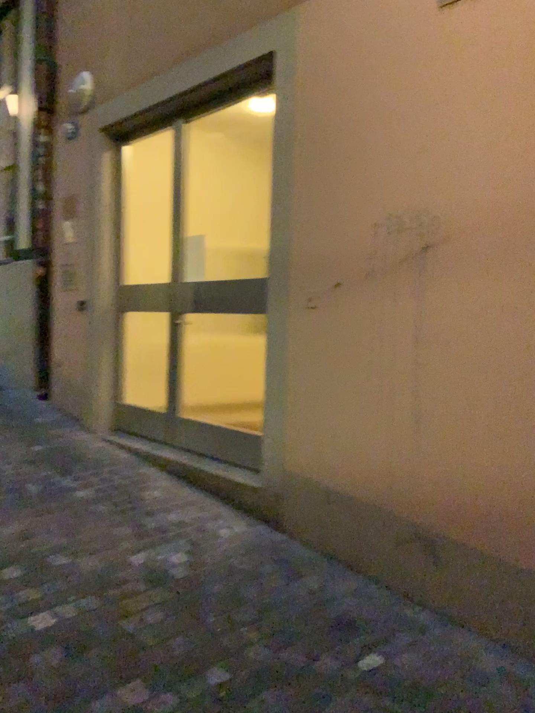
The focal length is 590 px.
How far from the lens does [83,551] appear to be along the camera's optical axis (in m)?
2.58

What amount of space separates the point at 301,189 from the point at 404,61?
0.70 meters

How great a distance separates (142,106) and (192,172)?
64cm

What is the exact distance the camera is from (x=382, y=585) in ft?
8.20

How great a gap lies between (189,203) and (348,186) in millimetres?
1553

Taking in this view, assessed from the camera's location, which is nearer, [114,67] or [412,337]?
[412,337]

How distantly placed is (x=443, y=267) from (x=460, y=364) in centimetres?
39

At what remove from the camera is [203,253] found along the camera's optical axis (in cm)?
382

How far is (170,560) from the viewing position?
2.57m

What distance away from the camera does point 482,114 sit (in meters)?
2.20

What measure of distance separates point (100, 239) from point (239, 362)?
1602 mm

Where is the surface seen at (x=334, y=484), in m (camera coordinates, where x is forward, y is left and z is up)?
(2.71, -0.31, -0.62)

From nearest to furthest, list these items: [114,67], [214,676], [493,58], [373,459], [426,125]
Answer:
[214,676] < [493,58] < [426,125] < [373,459] < [114,67]

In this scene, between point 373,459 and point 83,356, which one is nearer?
point 373,459

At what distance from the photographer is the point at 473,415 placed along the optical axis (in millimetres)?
2244

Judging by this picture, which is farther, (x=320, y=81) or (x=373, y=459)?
(x=320, y=81)

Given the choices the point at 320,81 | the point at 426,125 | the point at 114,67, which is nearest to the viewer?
the point at 426,125

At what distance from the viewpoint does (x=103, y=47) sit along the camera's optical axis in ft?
14.0

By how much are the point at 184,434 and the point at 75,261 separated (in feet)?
5.10

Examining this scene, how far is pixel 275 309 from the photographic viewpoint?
2.90 metres

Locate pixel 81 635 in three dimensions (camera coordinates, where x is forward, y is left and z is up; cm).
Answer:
(200, 63, -97)

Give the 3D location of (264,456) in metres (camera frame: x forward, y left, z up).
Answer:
(2.90, 0.01, -0.53)

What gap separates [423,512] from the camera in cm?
234
